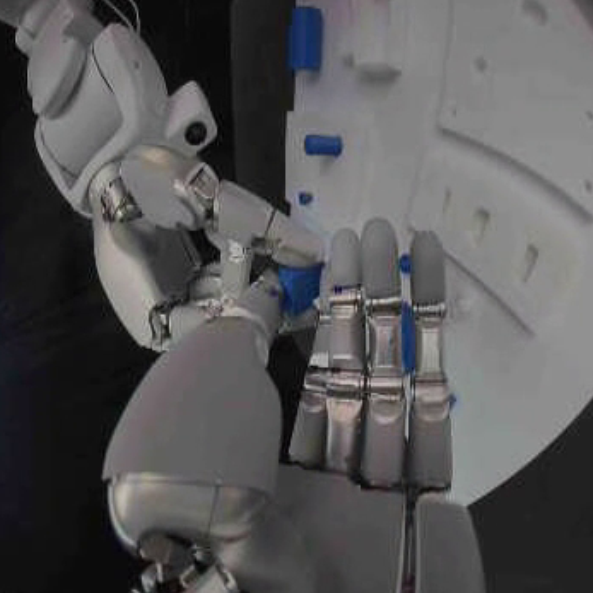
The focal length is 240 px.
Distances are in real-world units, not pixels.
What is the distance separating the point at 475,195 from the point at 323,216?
17.0cm

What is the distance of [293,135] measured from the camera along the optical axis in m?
0.280

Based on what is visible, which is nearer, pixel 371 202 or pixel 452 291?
pixel 452 291

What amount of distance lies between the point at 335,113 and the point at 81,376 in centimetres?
100.4

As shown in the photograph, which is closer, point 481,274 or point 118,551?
point 481,274

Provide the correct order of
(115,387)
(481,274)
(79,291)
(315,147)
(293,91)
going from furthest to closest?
(79,291), (115,387), (293,91), (315,147), (481,274)

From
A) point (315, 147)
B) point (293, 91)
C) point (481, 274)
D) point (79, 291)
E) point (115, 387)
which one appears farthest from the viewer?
point (79, 291)

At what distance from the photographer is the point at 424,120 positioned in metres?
0.142

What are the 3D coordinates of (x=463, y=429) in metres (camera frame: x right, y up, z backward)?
(0.148, -0.086, -0.159)

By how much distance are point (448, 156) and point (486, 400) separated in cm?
14.5

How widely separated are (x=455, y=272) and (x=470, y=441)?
0.384 ft

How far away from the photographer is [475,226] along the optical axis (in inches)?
4.88

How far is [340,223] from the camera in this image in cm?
24.8

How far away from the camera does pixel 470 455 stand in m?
0.153

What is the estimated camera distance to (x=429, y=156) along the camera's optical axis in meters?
0.146

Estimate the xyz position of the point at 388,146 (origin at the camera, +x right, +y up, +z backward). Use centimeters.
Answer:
(7.7, 10.2, -17.6)

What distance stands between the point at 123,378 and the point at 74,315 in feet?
1.822

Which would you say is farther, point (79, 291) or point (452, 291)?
point (79, 291)

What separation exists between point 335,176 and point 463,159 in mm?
131

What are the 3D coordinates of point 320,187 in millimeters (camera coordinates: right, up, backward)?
(28, 100, -260)

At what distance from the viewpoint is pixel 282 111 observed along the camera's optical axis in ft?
1.070

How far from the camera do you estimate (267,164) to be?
16.29 inches

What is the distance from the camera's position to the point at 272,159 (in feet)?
1.279
